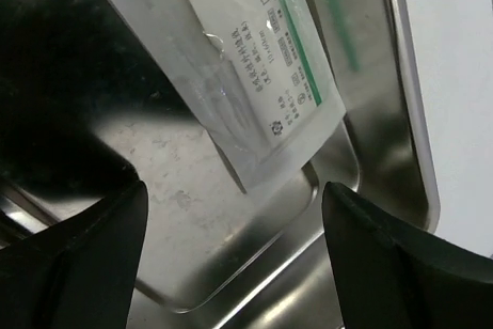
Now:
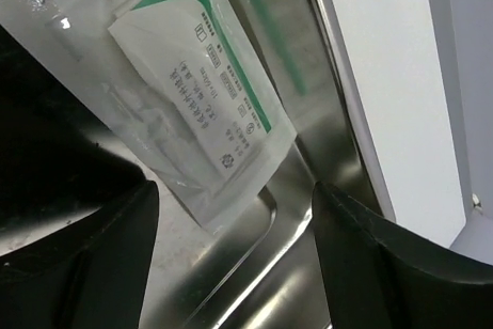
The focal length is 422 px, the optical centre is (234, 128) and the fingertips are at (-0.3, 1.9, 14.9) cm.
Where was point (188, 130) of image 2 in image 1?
[242, 92]
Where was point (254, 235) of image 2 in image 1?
[294, 210]
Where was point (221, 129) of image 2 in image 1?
[274, 95]
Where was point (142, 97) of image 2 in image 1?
[203, 52]
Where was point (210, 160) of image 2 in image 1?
[260, 124]
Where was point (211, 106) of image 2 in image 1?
[267, 70]
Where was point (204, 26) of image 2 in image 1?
out of view
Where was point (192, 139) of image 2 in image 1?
[245, 101]
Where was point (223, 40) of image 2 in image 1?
[284, 5]
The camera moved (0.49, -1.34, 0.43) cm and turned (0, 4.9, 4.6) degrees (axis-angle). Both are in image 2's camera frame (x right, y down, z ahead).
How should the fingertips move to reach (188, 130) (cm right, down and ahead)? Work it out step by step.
In image 1: (242, 92)
Lens distortion: small
Without the rotation = (242, 92) rotated by (0, -4.9, -4.6) degrees = (203, 93)
Disparity in y = 93 - 130 = -37 px
Pixels from centre = 93 - 128 = -35 px
Depth = (focal length × move down - pixels from centre × move ahead) / disparity = (422 × (-1.34) - (-35) × 0.43) / (-37) = (-565.48 - (-15.05)) / (-37) = -550.43 / (-37) = 14.9 cm
Right of the camera = (x - centre x) × depth / focal length = (188 - 234) × 14.9 / 422 = -1.6 cm
Down from the camera = (y - centre y) × depth / focal length = (130 - 128) × 14.9 / 422 = 0.1 cm
Offset = (right, down, depth) - fingertips = (-1.6, 0.1, 14.9) - (-0.3, 1.9, 14.9) = (-1.3, -1.8, 0.0) cm
Between the fingers? maybe
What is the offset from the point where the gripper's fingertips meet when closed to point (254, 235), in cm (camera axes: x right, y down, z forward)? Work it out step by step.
In image 1: (294, 210)
Lens distortion: small
Without the rotation = (294, 210) rotated by (0, -4.9, -4.6) degrees = (264, 206)
Disparity in y = 206 - 235 = -29 px
Pixels from centre = 206 - 128 = 78 px
Depth = (focal length × move down - pixels from centre × move ahead) / disparity = (422 × (-1.34) - 78 × 0.43) / (-29) = (-565.48 - 33.54) / (-29) = -599.02 / (-29) = 20.7 cm
Right of the camera = (x - centre x) × depth / focal length = (254 - 234) × 20.7 / 422 = 1.0 cm
Down from the camera = (y - centre y) × depth / focal length = (235 - 128) × 20.7 / 422 = 5.2 cm
Offset = (right, down, depth) - fingertips = (1.0, 5.2, 20.7) - (-0.3, 1.9, 14.9) = (1.3, 3.3, 5.8) cm
Between the fingers? no
